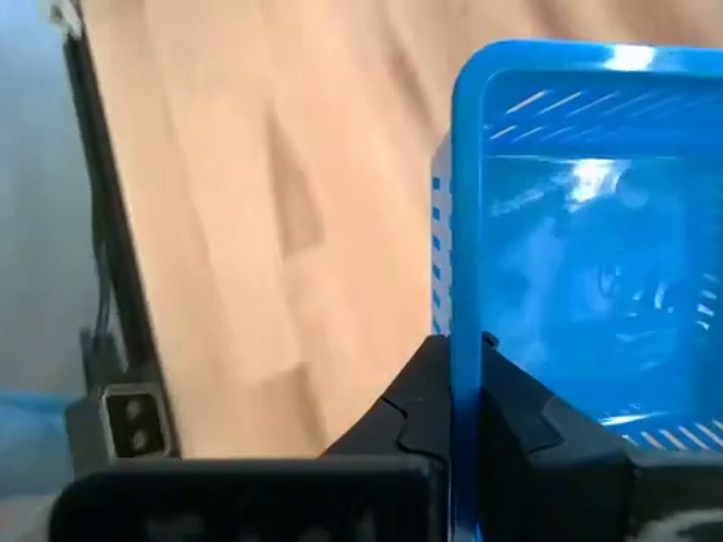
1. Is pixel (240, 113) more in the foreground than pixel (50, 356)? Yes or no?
Yes
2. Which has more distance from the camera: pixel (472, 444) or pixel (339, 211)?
Pixel (339, 211)
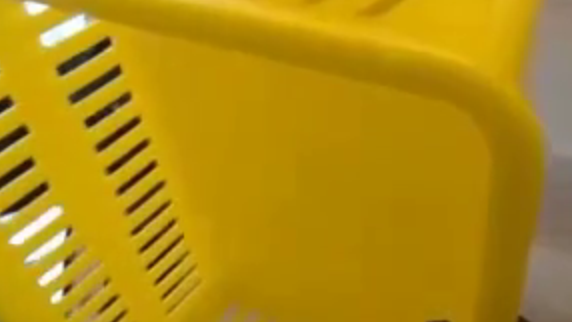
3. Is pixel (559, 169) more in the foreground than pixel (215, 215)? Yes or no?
No
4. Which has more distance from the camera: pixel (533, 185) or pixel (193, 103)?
Pixel (193, 103)
